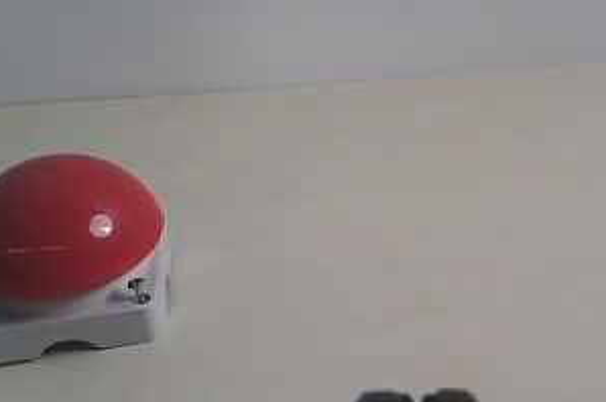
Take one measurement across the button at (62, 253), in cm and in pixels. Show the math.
Physical size ≈ 8.6 cm
Opposite edges: (51, 156), (74, 343)
Size in the image = sqrt((74 - 51)^2 + (343 - 156)^2) = 188 px
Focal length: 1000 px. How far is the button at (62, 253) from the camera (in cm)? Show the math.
Depth = focal length * physical size / size in the image = 1000 * 8.6 / 188 = 45.7 cm
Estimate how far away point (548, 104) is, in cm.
62.6
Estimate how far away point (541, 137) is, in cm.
59.0
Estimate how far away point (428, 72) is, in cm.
68.7
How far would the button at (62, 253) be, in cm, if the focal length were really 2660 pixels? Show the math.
Depth = focal length * physical size / size in the image = 2660 * 8.6 / 188 = 121.7 cm
